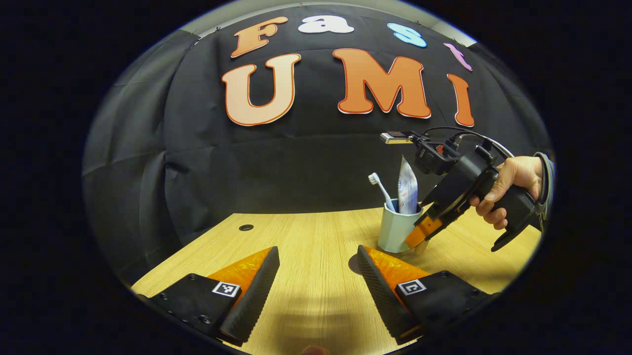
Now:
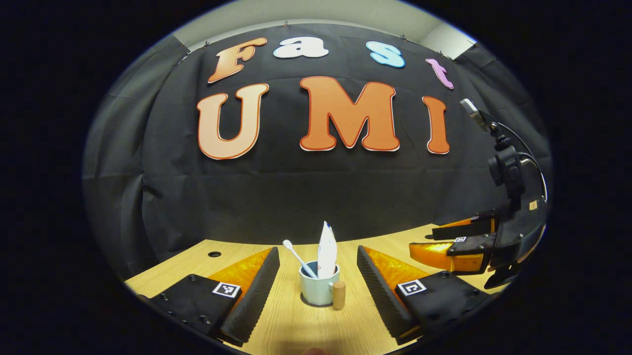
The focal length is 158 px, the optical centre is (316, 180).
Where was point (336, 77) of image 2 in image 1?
[367, 50]
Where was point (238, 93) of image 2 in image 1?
[268, 63]
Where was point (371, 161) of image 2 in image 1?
[406, 127]
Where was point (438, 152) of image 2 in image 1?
[465, 125]
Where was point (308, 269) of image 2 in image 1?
moved
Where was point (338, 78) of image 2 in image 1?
[369, 51]
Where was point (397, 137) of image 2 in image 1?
[428, 106]
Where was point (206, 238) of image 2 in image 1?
[235, 212]
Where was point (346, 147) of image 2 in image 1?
[383, 112]
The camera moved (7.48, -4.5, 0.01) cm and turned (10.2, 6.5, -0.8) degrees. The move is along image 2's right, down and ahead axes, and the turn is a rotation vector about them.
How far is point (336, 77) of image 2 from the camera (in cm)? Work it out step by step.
Same point in image 1: (367, 50)
Lens distortion: too large to triangulate
Depth by eye ≈ 48.9 cm
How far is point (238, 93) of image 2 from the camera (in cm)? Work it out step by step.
Same point in image 1: (268, 63)
Lens distortion: too large to triangulate
Depth by eye ≈ 46.8 cm
